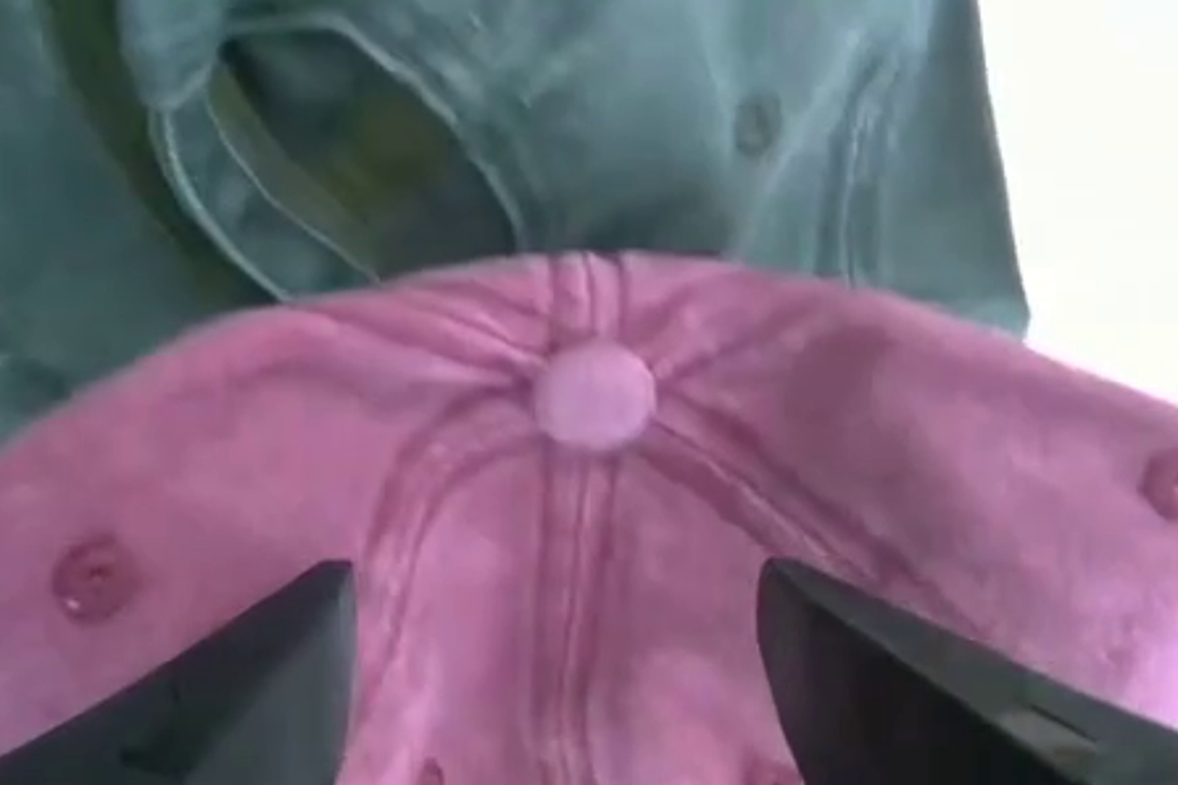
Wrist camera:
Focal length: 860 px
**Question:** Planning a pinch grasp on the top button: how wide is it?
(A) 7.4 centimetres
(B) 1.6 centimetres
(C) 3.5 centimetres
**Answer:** B

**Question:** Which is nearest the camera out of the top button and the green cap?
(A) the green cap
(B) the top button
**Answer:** B

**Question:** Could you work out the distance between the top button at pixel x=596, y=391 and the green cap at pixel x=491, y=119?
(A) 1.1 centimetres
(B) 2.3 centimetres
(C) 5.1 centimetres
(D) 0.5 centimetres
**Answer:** C

